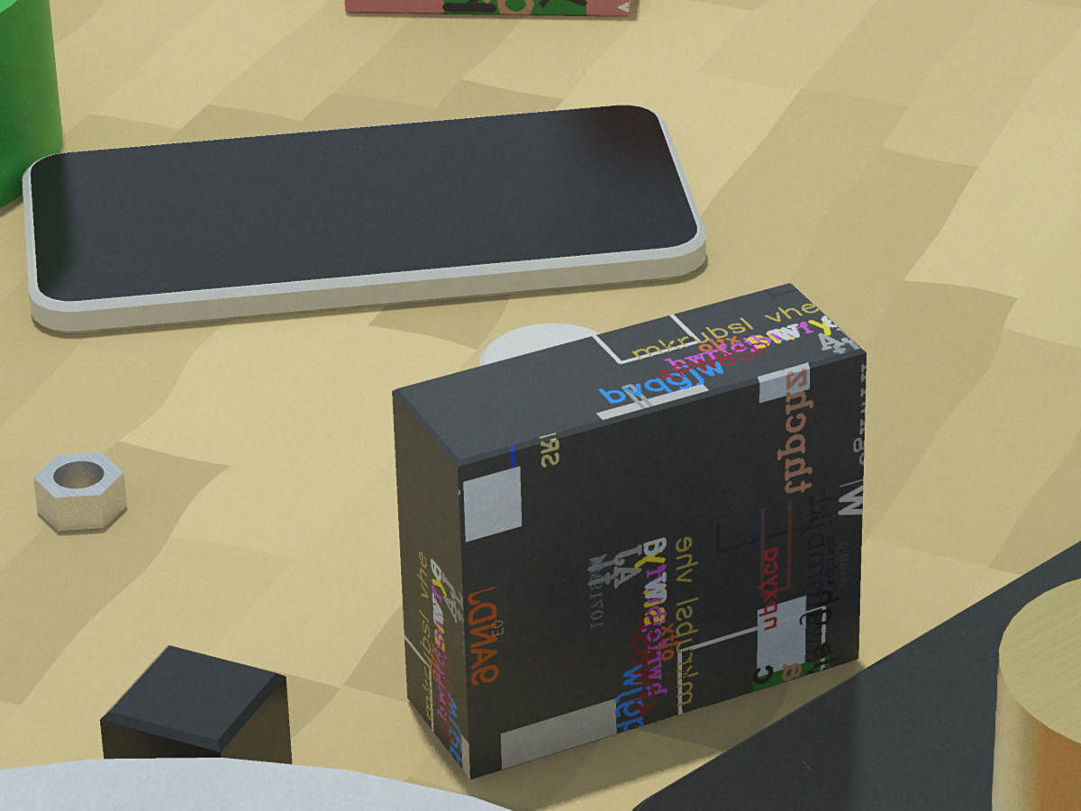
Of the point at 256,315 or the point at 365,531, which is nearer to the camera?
the point at 365,531

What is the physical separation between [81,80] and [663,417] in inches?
12.25

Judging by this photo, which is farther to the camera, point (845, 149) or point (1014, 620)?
point (845, 149)

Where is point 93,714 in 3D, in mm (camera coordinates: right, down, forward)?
(-85, 59, 739)

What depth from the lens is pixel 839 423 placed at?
28.21 inches

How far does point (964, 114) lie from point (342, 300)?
17.1cm

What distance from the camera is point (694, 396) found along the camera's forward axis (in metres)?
0.70

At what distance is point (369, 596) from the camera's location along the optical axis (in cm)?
77.1

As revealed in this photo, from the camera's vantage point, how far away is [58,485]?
31.18 inches

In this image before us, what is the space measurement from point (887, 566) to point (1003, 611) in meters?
0.04

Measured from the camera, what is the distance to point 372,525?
792 millimetres

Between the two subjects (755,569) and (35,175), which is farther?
(35,175)

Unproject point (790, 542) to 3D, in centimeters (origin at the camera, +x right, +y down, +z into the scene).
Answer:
(4.7, 2.6, 72.5)

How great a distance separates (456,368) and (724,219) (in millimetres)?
88

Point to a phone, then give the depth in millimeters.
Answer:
(357, 218), 885 millimeters

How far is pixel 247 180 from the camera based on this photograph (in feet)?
2.96

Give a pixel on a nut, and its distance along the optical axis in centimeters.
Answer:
[80, 491], 79.0 centimeters

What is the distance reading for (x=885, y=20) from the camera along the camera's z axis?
983mm

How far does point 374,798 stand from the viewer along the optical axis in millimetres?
678
